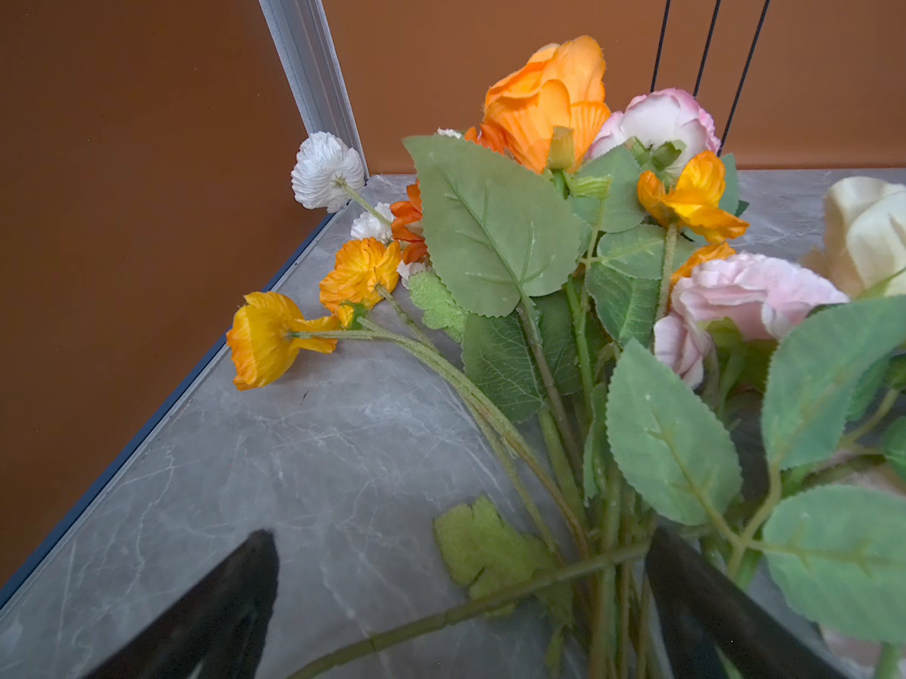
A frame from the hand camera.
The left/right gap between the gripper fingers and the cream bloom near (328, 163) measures 4.1 inches left.
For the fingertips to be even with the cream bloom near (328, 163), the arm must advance 9.9 inches.
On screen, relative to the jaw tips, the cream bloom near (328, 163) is higher.
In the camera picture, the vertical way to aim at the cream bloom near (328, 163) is up.
